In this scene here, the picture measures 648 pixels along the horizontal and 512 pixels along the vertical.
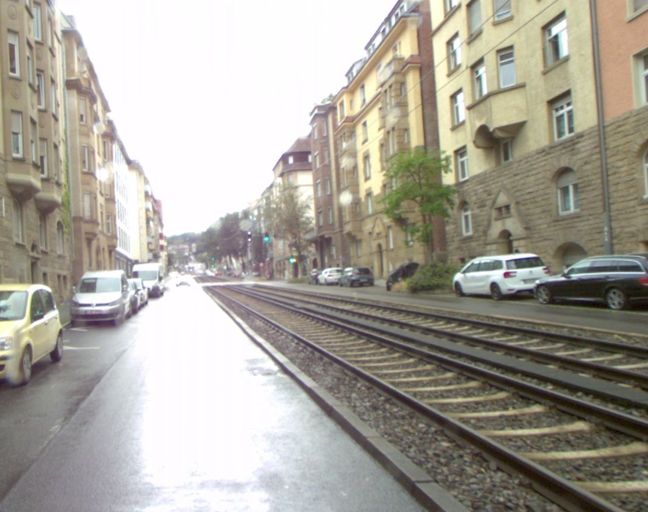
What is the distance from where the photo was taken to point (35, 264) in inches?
865

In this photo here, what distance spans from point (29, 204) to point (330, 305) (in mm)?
13997

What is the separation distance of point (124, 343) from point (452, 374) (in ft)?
25.1

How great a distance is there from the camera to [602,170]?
2435 centimetres

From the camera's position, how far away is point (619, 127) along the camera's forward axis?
23.4m

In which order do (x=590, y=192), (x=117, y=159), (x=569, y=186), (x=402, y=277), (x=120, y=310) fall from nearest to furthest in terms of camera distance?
1. (x=120, y=310)
2. (x=590, y=192)
3. (x=569, y=186)
4. (x=402, y=277)
5. (x=117, y=159)

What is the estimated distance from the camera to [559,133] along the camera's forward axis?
27007mm

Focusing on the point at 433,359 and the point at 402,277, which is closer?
the point at 433,359

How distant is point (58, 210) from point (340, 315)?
16780mm

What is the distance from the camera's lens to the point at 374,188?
160ft

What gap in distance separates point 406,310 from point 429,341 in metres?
6.73

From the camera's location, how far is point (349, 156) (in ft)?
172

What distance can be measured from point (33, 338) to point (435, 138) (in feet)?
117

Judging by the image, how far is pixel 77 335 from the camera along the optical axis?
14.3 meters

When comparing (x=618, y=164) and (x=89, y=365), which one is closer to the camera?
(x=89, y=365)

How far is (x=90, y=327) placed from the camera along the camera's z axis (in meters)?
16.3

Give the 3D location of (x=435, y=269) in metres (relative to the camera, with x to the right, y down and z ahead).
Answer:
(5.00, 0.74, 29.14)

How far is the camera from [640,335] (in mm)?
12522

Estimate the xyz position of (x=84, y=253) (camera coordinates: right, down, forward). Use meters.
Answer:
(-15.88, -0.27, 32.84)

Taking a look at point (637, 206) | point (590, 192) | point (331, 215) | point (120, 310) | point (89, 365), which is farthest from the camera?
point (331, 215)

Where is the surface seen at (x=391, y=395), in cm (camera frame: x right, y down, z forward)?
(79, 190, 769)

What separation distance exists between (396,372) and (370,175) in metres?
42.3

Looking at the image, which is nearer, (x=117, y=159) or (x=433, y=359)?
(x=433, y=359)
